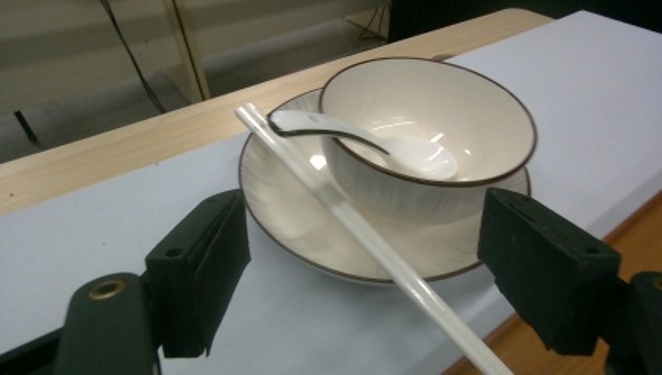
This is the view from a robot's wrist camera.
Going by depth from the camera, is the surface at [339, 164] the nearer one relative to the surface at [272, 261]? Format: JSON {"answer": true}
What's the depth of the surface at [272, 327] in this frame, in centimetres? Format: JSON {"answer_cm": 17.3}
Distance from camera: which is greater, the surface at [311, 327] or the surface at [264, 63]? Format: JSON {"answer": "surface at [264, 63]"}
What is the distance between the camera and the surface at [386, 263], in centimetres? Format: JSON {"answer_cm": 16.2}
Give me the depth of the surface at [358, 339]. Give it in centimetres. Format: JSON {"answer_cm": 16.9}
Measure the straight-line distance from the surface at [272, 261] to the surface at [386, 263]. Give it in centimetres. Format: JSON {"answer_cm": 7.2}
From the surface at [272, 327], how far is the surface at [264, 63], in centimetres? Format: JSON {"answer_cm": 178.8}
